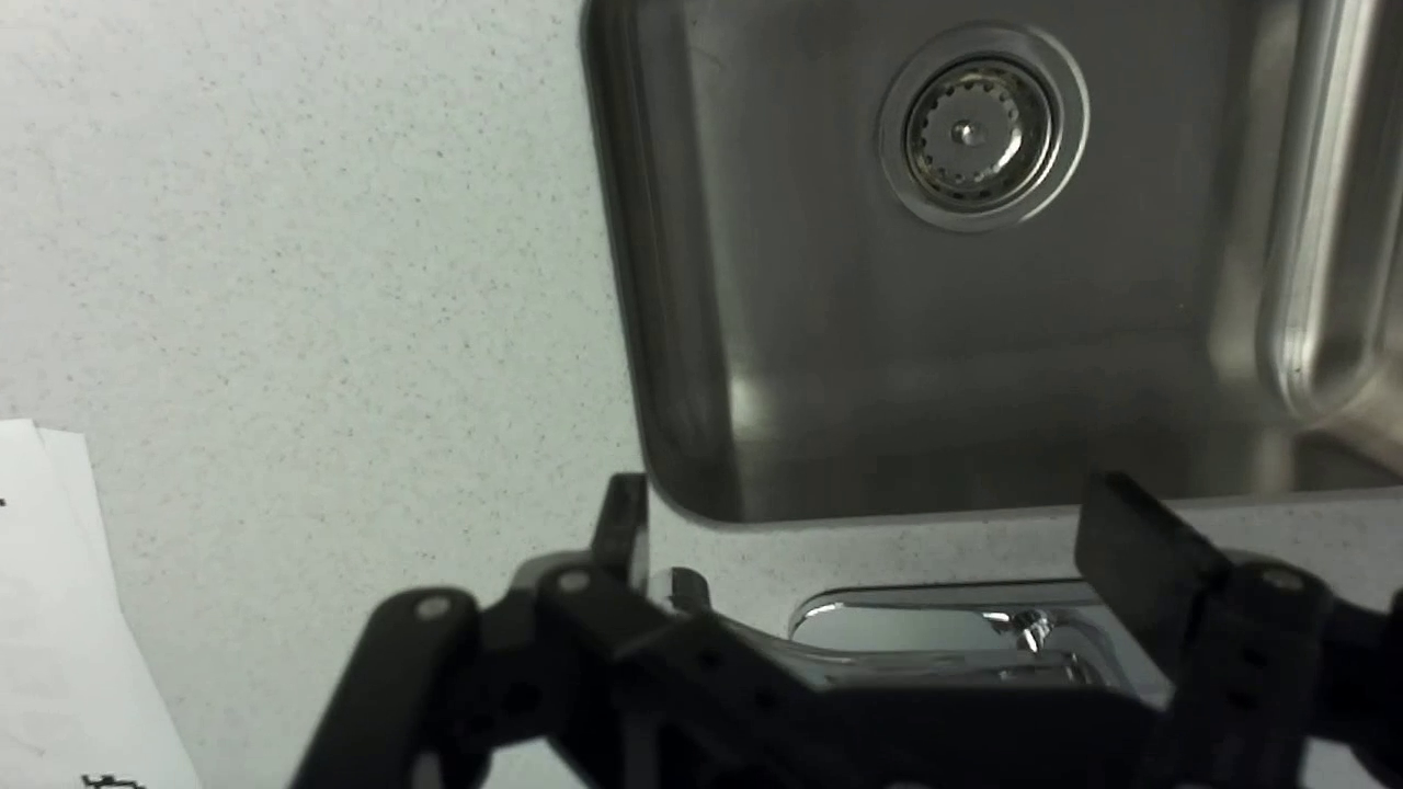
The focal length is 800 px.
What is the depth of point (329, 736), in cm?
8.6
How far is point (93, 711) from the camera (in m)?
0.47
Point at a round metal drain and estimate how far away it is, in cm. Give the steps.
Position in the image: (981, 118)
Edge pixels: (909, 163), (1050, 105)
Apparent size = √((1050 − 909)² + (163 − 105)²) = 152 px
Real size ≈ 8.4 cm
Distance from the camera = focal length × real size ÷ apparent size = 800 × 8.4 ÷ 152 = 44.2 cm
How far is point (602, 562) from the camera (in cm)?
12.4
